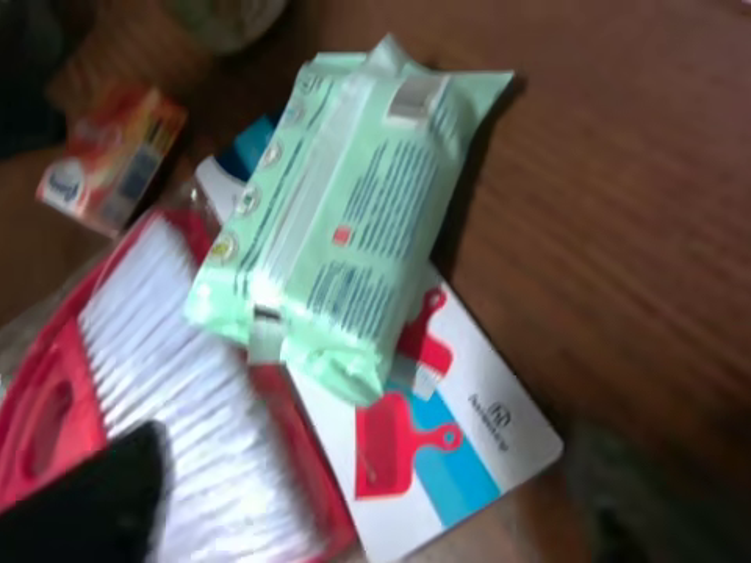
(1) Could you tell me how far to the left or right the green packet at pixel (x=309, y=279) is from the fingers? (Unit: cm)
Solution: Left: 1.7 centimeters.
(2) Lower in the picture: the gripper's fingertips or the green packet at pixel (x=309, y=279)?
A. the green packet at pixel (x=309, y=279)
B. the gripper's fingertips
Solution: B.
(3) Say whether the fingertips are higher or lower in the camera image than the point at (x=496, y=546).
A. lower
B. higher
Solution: B.
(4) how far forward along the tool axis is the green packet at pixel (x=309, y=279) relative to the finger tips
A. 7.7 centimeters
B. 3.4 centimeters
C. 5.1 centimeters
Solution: A.
